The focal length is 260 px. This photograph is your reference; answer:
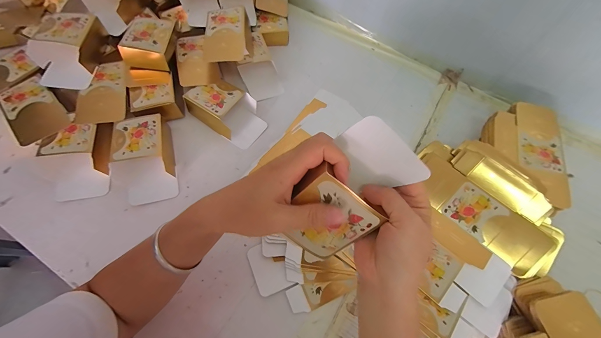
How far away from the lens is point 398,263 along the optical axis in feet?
0.647

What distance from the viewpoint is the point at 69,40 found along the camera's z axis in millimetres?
423

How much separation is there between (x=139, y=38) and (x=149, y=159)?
0.216 metres

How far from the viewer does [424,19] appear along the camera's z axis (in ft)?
1.756

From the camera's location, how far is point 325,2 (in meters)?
0.601

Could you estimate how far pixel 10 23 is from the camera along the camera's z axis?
1.683 ft

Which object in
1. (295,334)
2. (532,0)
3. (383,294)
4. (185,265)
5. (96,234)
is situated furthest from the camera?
(532,0)

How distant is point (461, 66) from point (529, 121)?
0.179 meters

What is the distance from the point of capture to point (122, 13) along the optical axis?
20.26 inches

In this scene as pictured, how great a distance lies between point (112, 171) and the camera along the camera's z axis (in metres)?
0.388

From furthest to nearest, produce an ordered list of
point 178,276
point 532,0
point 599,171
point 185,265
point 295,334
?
point 599,171, point 532,0, point 295,334, point 178,276, point 185,265

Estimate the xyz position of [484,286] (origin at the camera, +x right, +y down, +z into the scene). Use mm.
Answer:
(247, 157, 343)

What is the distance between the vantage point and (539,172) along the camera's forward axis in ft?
1.328

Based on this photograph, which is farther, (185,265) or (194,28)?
(194,28)

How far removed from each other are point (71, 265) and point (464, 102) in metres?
0.729

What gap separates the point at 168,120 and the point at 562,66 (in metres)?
0.700

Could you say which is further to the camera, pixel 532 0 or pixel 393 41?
pixel 393 41

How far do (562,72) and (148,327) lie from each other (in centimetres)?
76.3

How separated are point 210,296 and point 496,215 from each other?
416 mm

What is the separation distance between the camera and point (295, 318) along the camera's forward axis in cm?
34.1

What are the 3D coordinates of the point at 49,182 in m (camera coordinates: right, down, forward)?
(-0.395, 0.022, 0.403)

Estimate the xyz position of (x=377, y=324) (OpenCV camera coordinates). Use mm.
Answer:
(66, 134, 219)

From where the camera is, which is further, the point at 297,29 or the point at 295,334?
the point at 297,29
